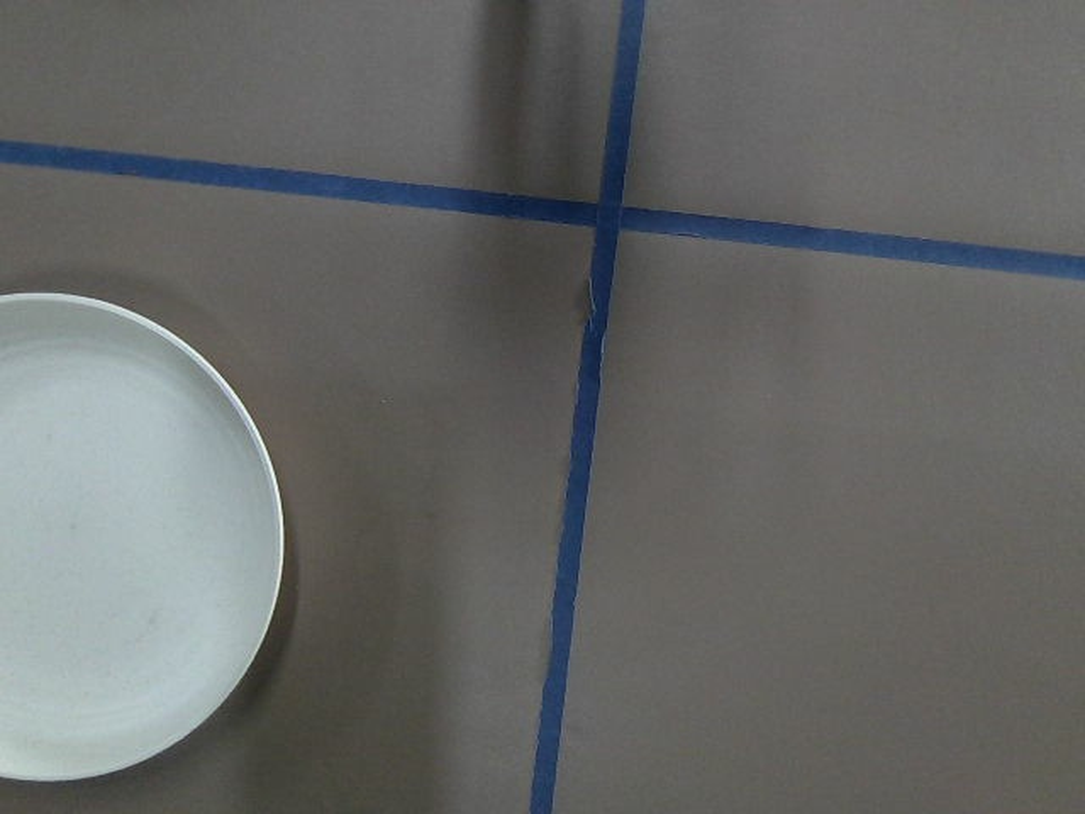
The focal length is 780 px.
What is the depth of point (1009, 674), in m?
0.35
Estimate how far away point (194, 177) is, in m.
0.34
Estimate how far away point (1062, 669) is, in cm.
34.6
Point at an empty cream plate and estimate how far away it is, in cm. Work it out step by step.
Location: (119, 533)
Edge pixels: (142, 317), (142, 762)
Apparent size = 762 − 317 = 445 px
Real size ≈ 18.7 cm
Depth = focal length × real size / apparent size = 780 × 18.7 / 445 = 32.8 cm
